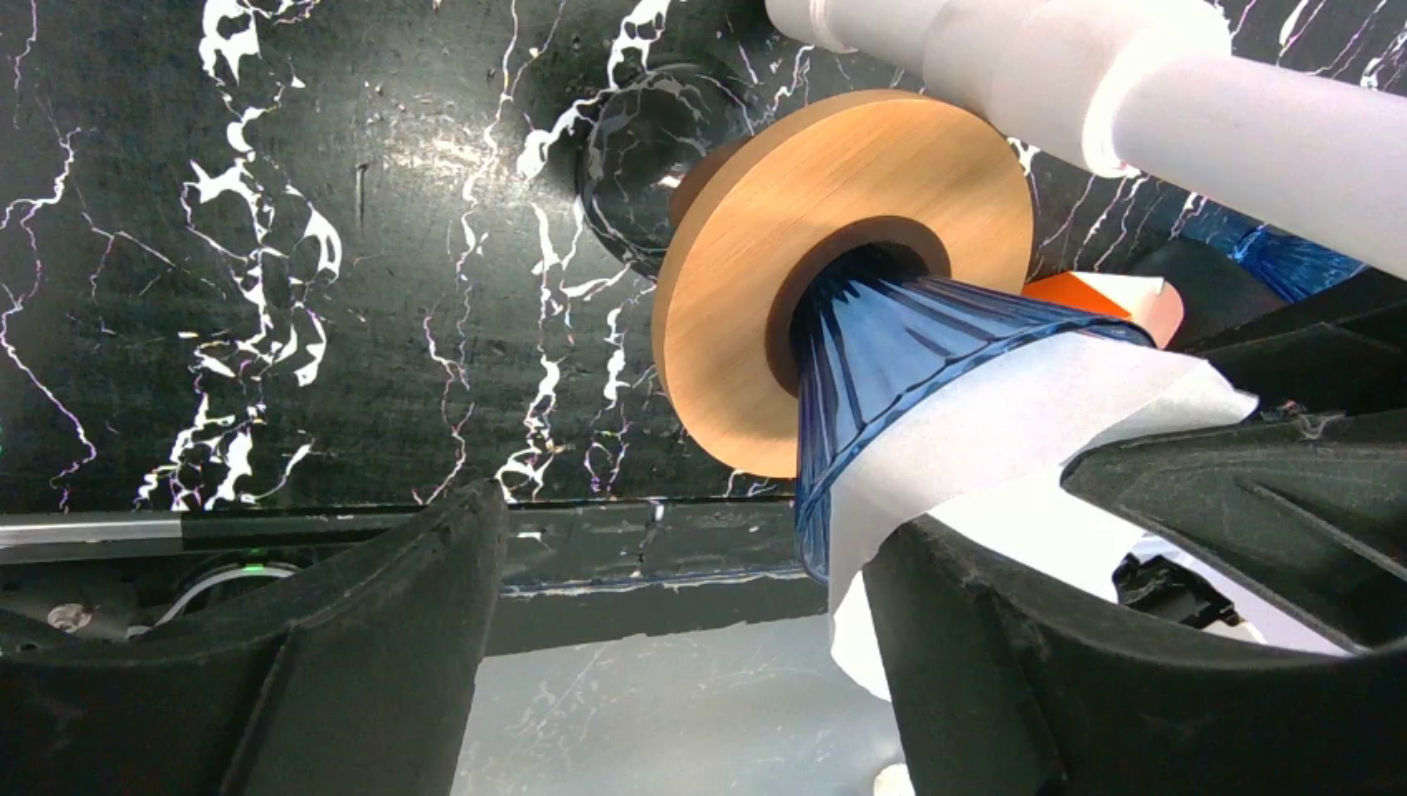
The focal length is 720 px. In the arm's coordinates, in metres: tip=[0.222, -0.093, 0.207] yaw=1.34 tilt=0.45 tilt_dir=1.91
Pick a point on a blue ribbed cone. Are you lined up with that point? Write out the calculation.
Blue ribbed cone: pixel (896, 330)
Going straight down, the gripper lands at: (507, 188)
Error right in the picture ≈ 0.056 m
Error up in the picture ≈ 0.021 m (measured in the arm's xy plane; from this camera angle, the point appears below the landing spot)
Picture right, in the arm's axes = (cos(yaw), sin(yaw)) = (cos(1.34), sin(1.34)) = (0.229, 0.973)
Picture up, in the arm's axes = (-sin(yaw), cos(yaw)) = (-0.973, 0.229)
Move = error right × picture right + error up × picture up = 0.056 × (0.229, 0.973) + 0.021 × (-0.973, 0.229) = (-0.008, 0.059) m
Goal = tip + move = (0.222, -0.093) + (-0.008, 0.059) = (0.214, -0.034) m
Length of the move = √((-0.008)² + 0.059²) = 0.060 m
Lined up (within 0.02 m)? 0.060 ≥ 0.02, so no
